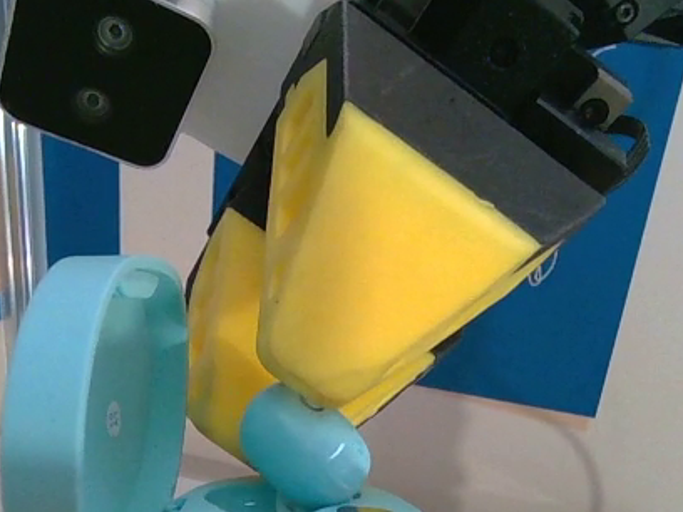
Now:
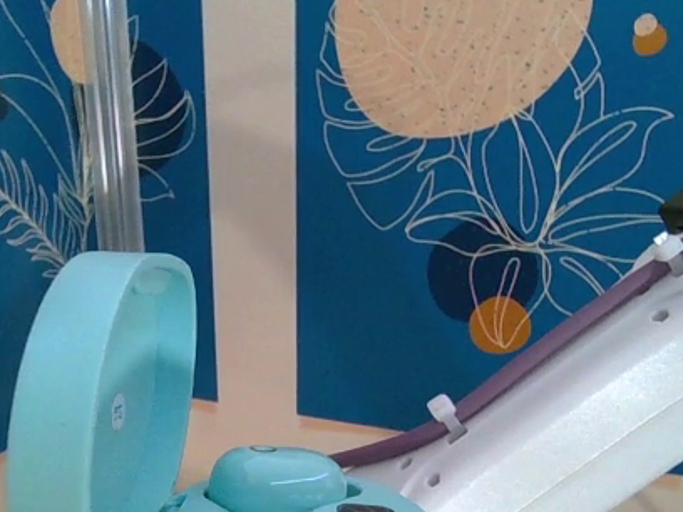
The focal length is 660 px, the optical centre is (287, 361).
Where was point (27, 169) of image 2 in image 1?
out of view
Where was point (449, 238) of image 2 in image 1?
hidden
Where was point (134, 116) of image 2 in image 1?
out of view
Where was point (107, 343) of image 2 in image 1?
moved
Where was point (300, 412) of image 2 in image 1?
hidden
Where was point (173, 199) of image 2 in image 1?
hidden
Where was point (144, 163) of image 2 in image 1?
hidden
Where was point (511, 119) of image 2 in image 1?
hidden
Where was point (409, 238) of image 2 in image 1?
hidden
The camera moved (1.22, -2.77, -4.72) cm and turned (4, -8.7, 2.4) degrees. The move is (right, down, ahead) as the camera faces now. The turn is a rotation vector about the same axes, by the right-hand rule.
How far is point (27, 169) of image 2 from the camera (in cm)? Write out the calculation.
Match in image 1: out of view, so can't triangulate
Depth: about 70.3 cm
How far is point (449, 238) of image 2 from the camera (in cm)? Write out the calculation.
Match in image 1: hidden, so can't triangulate
Depth: about 67.6 cm
